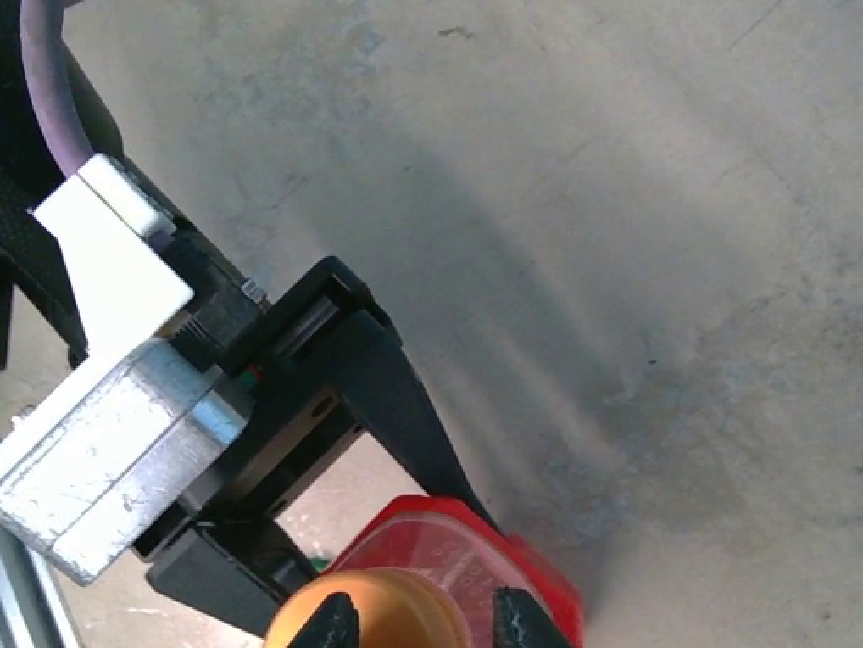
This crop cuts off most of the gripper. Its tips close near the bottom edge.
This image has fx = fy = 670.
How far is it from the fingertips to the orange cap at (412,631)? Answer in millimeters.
4 mm in a straight line.
